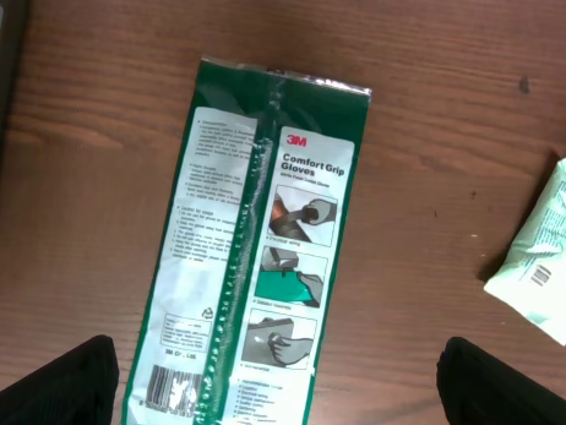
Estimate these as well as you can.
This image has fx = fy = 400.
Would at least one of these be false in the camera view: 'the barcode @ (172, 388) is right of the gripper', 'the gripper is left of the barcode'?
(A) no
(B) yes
B
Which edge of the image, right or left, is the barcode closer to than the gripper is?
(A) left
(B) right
A
